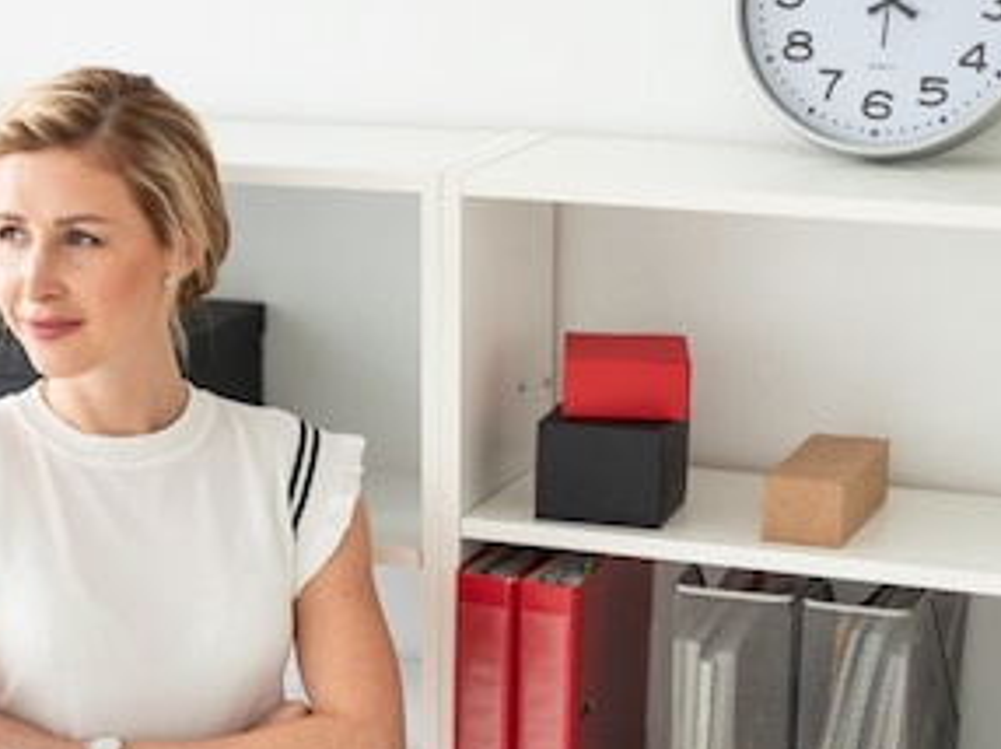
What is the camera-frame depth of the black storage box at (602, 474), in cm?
285.4
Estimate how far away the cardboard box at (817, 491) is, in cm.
278.3
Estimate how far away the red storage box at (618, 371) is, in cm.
287.1
